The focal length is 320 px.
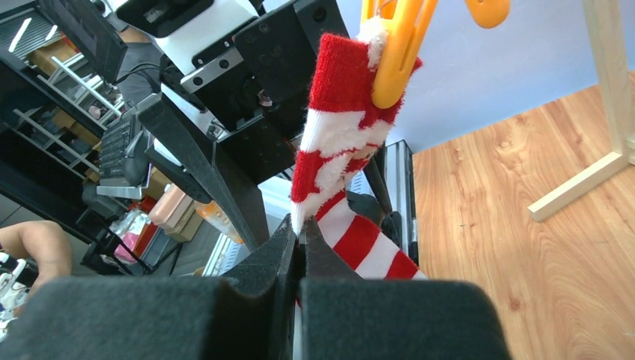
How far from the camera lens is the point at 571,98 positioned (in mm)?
530

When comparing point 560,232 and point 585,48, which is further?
point 585,48

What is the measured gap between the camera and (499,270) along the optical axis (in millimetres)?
418

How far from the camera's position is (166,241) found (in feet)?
10.820

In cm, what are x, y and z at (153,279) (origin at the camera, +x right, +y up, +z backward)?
(-1.7, -1.1, -3.3)

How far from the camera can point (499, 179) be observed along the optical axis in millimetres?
511

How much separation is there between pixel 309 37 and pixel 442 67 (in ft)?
1.671

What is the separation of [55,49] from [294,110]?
4.324 metres

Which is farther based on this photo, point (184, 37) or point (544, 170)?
point (544, 170)

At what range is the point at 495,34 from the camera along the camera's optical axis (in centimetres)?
54.3

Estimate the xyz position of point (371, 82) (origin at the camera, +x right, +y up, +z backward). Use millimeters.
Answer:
(20, 34, -112)

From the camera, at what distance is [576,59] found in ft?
1.776

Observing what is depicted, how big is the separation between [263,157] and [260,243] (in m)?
0.068

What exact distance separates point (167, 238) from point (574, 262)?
11.442 feet

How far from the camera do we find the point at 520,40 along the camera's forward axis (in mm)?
543

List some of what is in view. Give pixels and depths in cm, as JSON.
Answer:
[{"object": "sock", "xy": [337, 143], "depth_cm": 11.5}, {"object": "clip", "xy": [397, 52], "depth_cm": 10.9}]

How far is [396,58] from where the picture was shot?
10.9 centimetres

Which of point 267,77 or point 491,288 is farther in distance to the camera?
point 491,288
